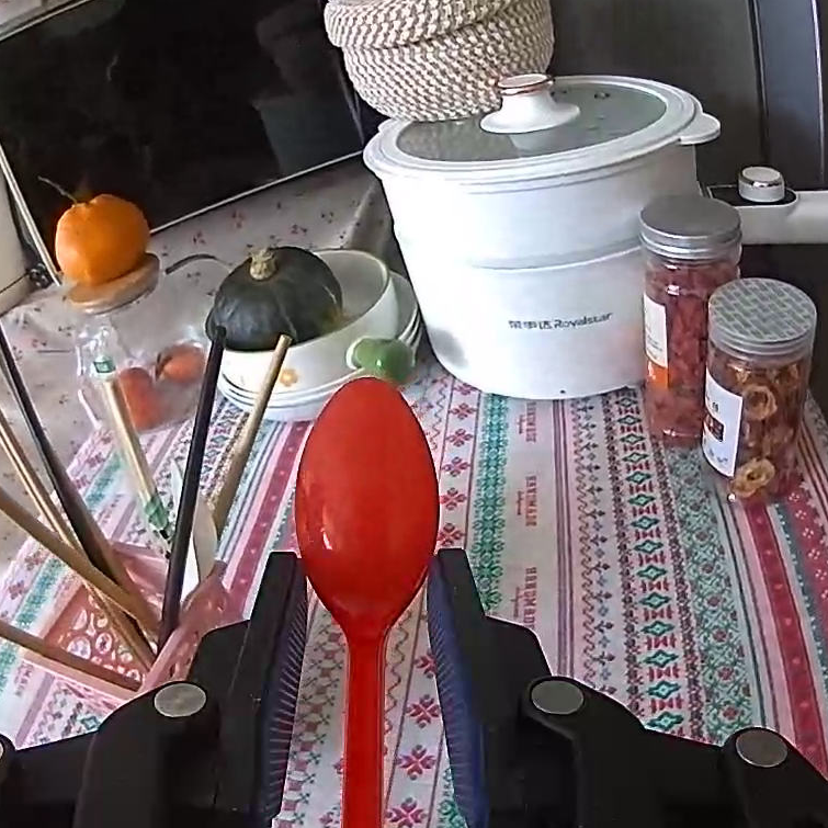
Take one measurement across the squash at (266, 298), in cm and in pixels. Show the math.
Actual size ≈ 10.1 cm
Edge pixels: (210, 310), (339, 284)
Size in the image = √((339 − 210)² + (310 − 284)²) = 132 px
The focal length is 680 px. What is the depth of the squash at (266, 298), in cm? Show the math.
Distance = focal length × actual size ÷ size in the image = 680 × 10.1 ÷ 132 = 52.0 cm
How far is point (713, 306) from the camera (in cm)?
30.9
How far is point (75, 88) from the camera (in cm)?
53.0
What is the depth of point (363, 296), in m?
0.518
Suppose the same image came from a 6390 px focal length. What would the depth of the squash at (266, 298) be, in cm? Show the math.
Distance = focal length × actual size ÷ size in the image = 6390 × 10.1 ÷ 132 = 488.9 cm
